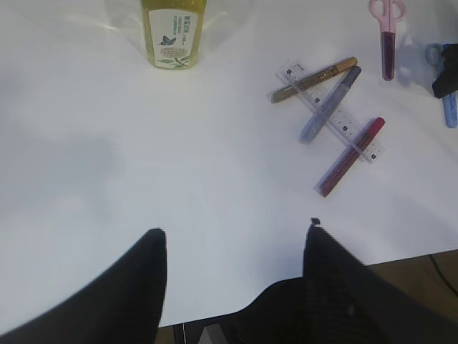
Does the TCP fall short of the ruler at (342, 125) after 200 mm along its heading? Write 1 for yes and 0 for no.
1
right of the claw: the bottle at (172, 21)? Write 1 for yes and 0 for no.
0
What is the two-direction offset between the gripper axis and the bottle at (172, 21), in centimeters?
It's 5.5 cm to the left and 7.5 cm up in the gripper's frame.
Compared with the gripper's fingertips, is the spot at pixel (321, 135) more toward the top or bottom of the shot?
The spot at pixel (321, 135) is nearer the top of the shot than the gripper's fingertips.
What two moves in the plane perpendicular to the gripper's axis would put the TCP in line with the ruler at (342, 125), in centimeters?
The in-plane displacement from the gripper axis to the ruler at (342, 125) amounts to 13.9 cm to the right and 4.6 cm down.
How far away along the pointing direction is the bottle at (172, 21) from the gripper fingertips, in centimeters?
24.1 cm in the pointing direction.
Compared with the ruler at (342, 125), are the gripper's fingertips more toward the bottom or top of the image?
The gripper's fingertips are nearer the bottom of the image than the ruler at (342, 125).
